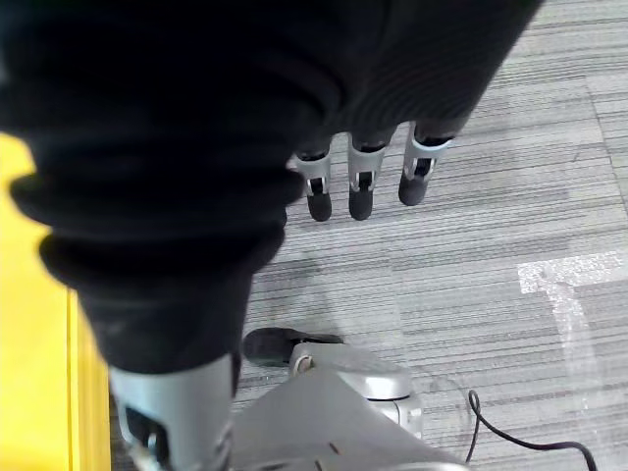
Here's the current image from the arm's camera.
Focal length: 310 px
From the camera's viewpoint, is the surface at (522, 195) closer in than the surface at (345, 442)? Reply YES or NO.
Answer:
NO
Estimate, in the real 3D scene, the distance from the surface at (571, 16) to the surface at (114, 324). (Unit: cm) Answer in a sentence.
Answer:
I'd say 99.0 cm.
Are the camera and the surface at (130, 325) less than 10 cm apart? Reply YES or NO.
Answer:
YES
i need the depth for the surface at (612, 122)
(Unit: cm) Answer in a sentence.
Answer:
Its depth is about 60.7 cm.
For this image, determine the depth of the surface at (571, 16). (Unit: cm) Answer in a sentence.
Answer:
I'd say 64.3 cm.
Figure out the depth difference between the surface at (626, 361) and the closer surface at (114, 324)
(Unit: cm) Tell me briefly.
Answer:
Close to 48.7 cm.
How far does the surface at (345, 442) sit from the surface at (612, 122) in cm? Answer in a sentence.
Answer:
That's roughly 84.0 cm.
